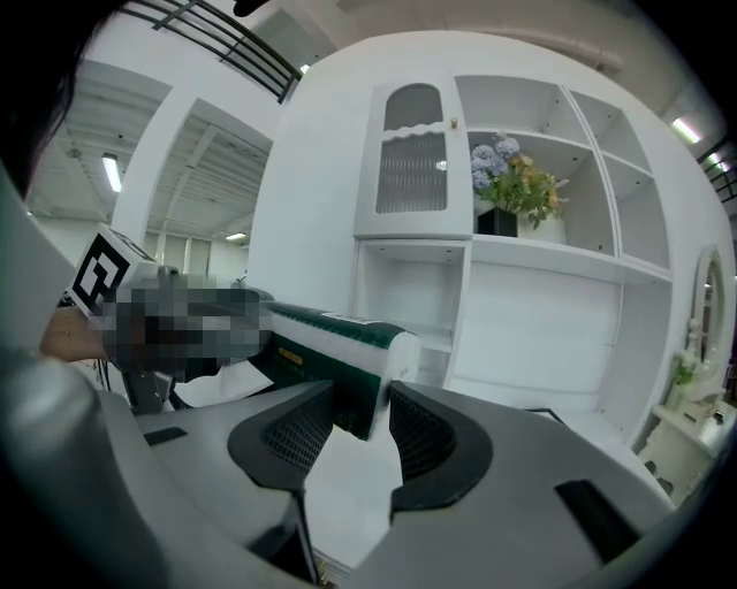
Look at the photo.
**I'd like the distance from the camera to the surface at [420, 237].**
About 39.2cm

**I'd like the distance from the camera to the surface at [441, 418].**
About 6.1cm

**I'd like the distance from the camera to the surface at [291, 428].**
About 6.6cm

**I'd like the distance from the camera to the surface at [478, 337].**
About 53.7cm

**I'd like the distance from the camera to the surface at [479, 148].**
About 31.2cm

**I'd like the distance from the camera to the surface at [312, 183].**
About 88.5cm

**the camera and the surface at [308, 403] more than 4.1cm apart?**
Yes

